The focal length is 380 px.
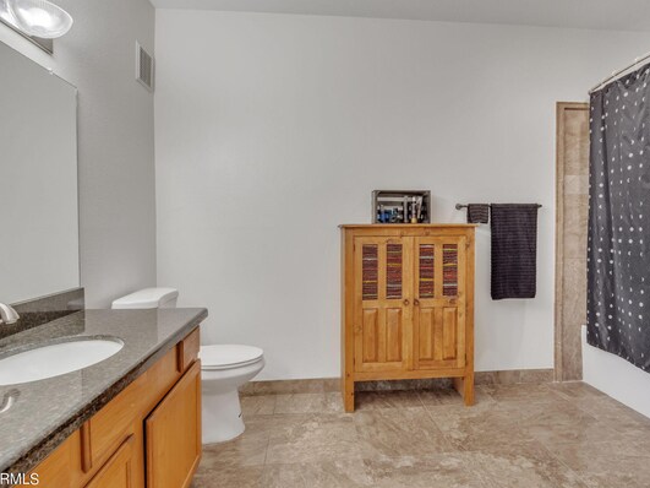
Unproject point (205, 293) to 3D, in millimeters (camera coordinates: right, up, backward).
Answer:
(-859, -356, -2785)

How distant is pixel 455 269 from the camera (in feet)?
8.19

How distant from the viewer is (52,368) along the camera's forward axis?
1265 millimetres

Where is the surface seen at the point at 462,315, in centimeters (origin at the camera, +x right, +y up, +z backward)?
(92, -48, -250)

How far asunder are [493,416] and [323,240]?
1.62 m

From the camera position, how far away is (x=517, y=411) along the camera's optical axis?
245cm

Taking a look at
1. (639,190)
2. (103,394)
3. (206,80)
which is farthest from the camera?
(206,80)

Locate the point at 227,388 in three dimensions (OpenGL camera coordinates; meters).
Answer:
(-0.55, -0.81, -2.17)

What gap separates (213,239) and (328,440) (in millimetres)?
1537

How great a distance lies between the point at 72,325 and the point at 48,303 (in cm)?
16

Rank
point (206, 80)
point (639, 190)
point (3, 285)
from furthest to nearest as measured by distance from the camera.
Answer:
point (206, 80), point (639, 190), point (3, 285)

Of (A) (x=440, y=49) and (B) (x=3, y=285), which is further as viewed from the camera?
(A) (x=440, y=49)

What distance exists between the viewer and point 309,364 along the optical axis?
2.83 metres

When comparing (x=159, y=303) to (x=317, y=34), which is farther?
(x=317, y=34)

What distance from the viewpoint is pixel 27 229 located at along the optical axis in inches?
60.0

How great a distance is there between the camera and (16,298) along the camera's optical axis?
146 cm

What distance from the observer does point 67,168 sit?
176cm

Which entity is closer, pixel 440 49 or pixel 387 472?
pixel 387 472

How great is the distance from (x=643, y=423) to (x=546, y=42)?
8.94ft

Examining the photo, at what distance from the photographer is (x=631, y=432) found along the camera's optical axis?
215 cm

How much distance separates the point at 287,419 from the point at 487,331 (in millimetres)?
1622

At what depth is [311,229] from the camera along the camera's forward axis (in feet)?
9.19

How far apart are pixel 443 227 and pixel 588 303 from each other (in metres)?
1.31
